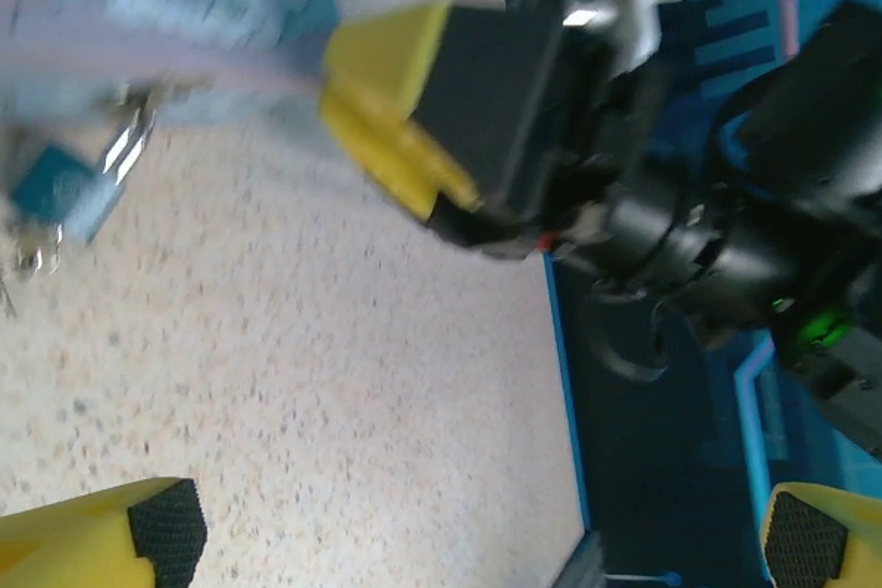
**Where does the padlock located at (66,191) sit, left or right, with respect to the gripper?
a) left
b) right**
a)

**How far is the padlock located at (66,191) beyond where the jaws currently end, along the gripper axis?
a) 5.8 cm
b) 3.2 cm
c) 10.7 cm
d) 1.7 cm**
c)

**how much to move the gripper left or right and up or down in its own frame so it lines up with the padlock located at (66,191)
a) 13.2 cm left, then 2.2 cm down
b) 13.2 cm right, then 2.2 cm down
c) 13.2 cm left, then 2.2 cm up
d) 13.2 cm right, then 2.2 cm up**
c)

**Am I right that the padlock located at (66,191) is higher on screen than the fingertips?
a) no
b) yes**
b)

